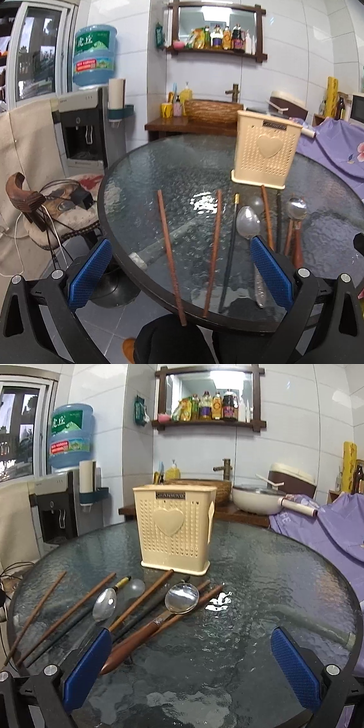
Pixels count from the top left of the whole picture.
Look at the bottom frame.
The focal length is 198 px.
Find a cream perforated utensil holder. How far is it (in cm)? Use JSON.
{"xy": [176, 527], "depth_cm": 33.5}
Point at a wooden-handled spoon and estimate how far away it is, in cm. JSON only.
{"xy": [181, 598], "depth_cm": 26.3}
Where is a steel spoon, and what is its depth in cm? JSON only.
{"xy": [106, 607], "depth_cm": 25.3}
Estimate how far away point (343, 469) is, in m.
0.94
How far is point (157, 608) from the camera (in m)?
0.28
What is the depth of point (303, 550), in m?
0.51
